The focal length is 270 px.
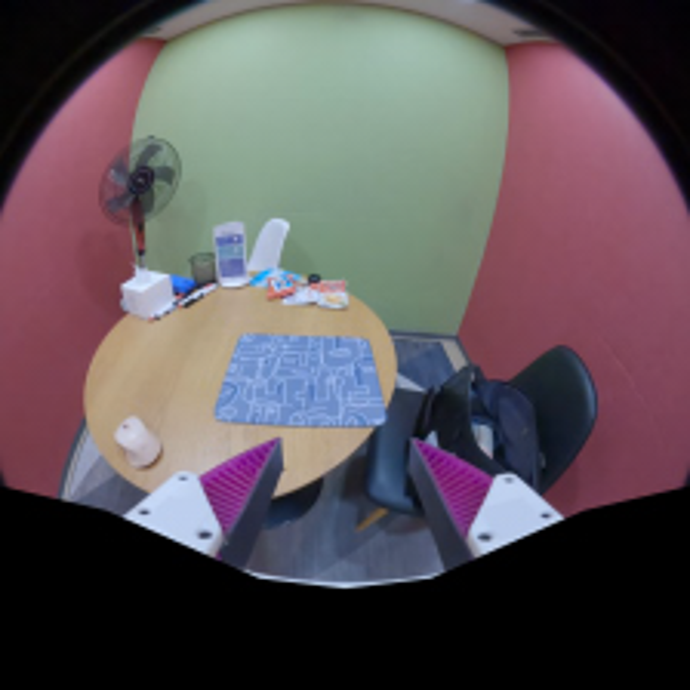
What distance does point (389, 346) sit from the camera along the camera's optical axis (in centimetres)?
62.8

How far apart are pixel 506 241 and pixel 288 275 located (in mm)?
1274

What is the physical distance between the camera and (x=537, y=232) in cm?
101.6

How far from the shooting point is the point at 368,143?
3.748ft

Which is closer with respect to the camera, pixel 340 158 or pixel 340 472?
pixel 340 472

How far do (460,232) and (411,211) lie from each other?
355 mm

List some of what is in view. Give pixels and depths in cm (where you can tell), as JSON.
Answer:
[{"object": "fan", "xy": [140, 186]}, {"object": "white box", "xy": [146, 294], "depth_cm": 57.7}, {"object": "black chair", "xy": [568, 405], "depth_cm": 50.8}, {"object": "round wooden table", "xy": [155, 386], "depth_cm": 44.1}, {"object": "blue-grey patterned mat", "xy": [303, 380], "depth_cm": 51.2}]

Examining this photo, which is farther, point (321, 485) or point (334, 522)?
point (321, 485)

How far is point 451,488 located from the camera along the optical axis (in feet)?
0.325

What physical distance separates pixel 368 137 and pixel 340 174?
27.3cm

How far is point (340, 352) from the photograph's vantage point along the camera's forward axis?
0.589 metres

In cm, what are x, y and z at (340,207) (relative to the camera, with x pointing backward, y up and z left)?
(-138.1, 76.5, 2.9)

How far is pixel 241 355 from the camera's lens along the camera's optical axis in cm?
54.4

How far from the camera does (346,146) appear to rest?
1152mm

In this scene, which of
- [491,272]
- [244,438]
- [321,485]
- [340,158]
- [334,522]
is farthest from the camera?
[491,272]

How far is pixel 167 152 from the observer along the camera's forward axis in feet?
2.552

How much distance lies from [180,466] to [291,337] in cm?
37.9

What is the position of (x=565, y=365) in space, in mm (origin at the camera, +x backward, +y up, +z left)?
(-560, -58, -614)
